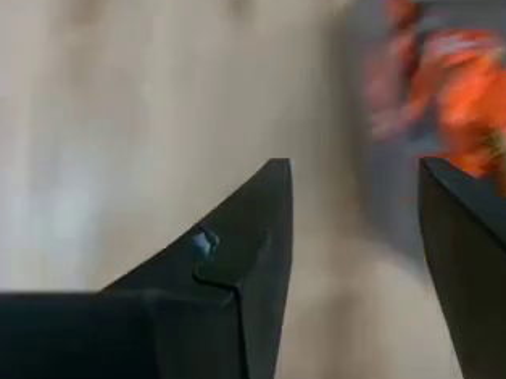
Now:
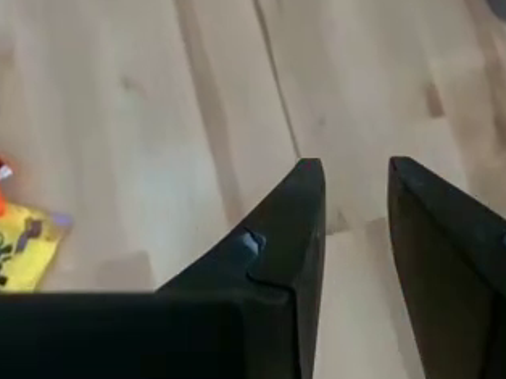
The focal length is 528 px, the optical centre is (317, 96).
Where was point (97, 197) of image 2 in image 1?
out of view
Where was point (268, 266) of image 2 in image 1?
on the gripper
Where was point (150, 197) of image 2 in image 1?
out of view
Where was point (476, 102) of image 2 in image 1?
[306, 346]
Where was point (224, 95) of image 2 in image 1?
out of view
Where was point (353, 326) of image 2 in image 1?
out of view
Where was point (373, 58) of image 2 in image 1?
hidden
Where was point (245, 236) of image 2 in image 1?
on the gripper
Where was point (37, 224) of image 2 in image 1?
out of view
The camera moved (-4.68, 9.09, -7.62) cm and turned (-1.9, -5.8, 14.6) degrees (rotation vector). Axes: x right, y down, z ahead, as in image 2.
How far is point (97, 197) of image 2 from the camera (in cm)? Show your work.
Match in image 1: out of view, so can't triangulate
Depth ≈ 27.1 cm
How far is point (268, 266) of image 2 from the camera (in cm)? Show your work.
Match in image 1: it moves with the camera, so can't triangulate
Depth ≈ 6.2 cm
